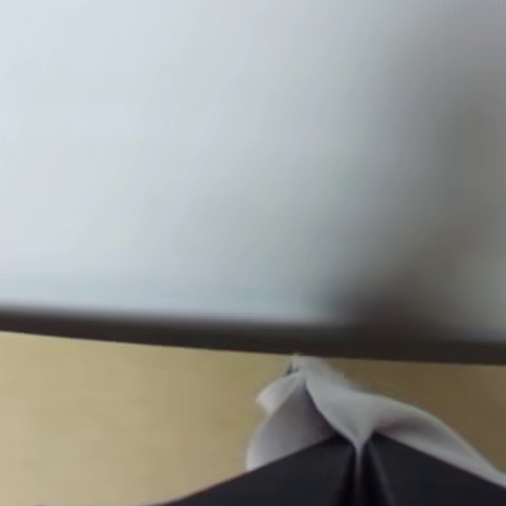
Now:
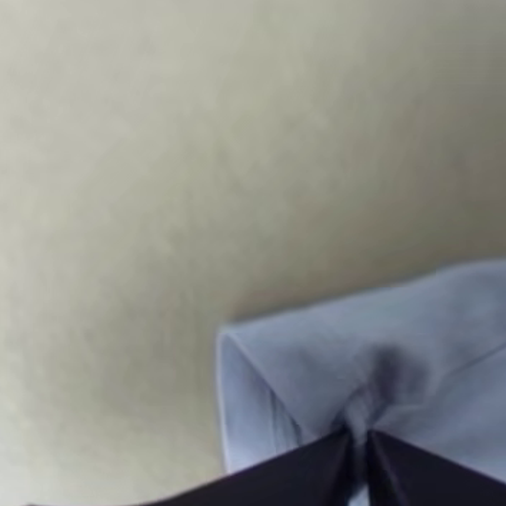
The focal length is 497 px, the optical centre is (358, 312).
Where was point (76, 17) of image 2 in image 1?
out of view
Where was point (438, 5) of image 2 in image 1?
out of view
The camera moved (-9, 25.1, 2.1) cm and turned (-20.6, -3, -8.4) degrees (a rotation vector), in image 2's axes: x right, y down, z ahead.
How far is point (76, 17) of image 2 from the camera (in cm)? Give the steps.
In image 1: out of view, so can't triangulate
Depth ≈ 11.6 cm
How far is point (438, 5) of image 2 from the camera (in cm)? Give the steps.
In image 1: out of view, so can't triangulate
Depth ≈ 16.5 cm
